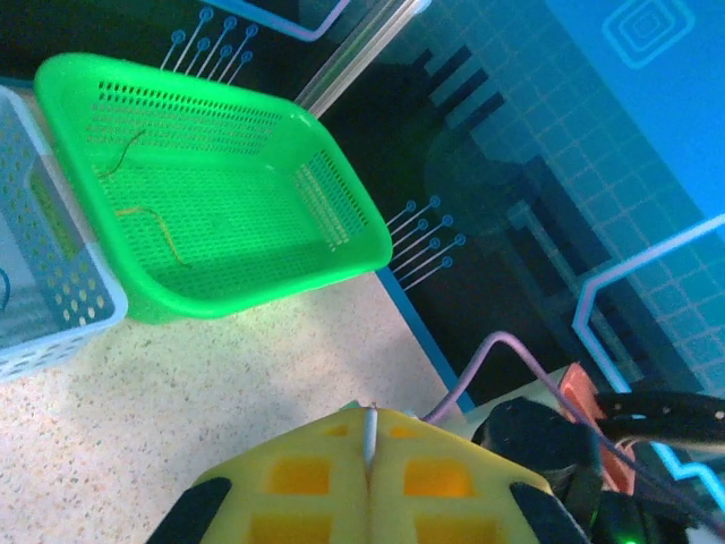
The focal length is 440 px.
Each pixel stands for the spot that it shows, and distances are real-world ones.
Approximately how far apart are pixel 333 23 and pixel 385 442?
69.7 centimetres

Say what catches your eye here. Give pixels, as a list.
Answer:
- single cable (368, 425)

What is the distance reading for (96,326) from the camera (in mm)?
287

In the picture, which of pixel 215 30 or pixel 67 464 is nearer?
pixel 67 464

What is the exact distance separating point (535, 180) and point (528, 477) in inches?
24.52

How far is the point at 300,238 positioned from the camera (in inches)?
24.23

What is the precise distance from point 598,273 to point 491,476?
62.2 cm

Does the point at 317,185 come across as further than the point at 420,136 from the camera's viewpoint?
No

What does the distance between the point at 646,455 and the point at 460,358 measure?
0.941ft

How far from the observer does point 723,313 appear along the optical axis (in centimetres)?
54.0

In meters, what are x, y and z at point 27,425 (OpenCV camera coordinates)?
(-0.232, 0.107, 0.302)

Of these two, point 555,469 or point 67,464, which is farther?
point 67,464

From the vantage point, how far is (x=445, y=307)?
0.734m

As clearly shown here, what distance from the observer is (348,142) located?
0.773m

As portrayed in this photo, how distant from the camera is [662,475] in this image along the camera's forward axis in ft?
1.971

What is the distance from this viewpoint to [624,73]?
21.43 inches

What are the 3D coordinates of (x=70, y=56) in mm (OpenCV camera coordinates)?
(-248, -183, 370)

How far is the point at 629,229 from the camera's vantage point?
1.887 feet
